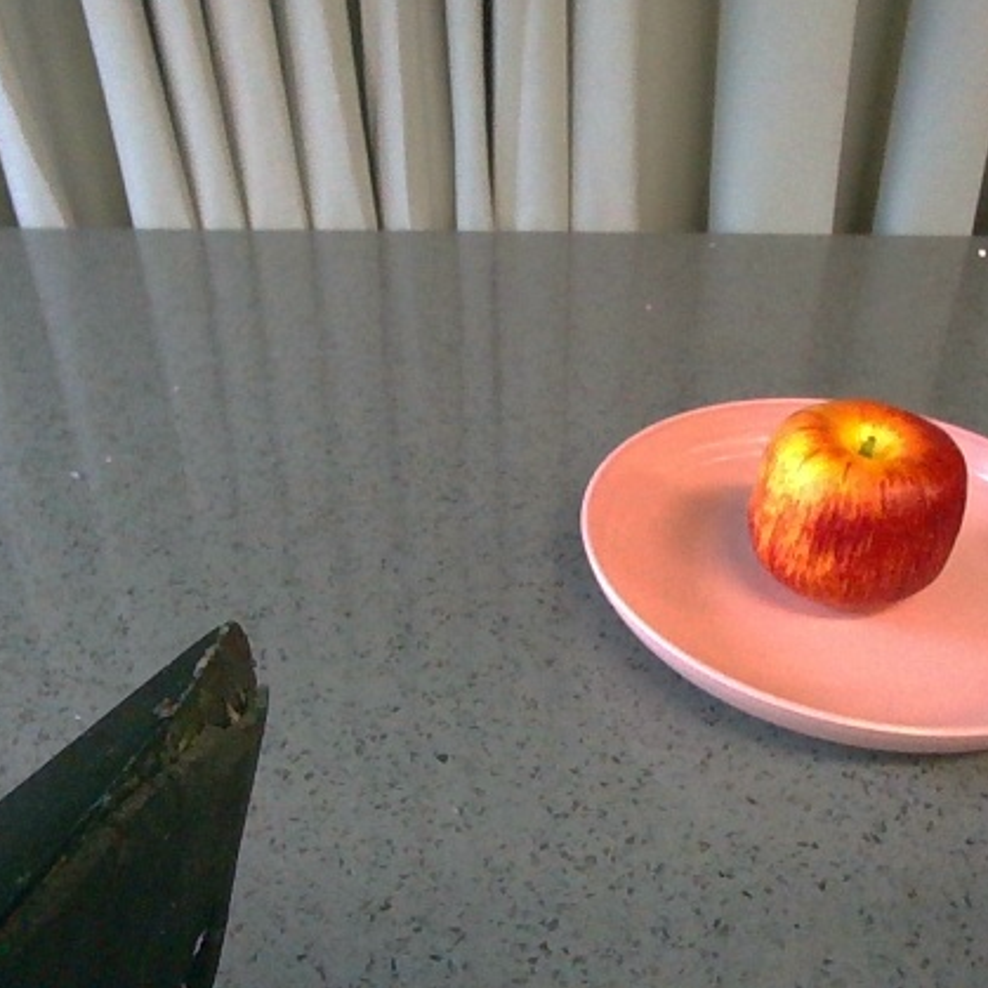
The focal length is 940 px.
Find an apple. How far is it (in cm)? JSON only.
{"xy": [861, 489], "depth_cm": 29.6}
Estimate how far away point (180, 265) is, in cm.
68.1
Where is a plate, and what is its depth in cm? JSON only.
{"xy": [939, 670], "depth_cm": 30.4}
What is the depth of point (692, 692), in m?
0.300
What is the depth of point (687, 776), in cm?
27.1
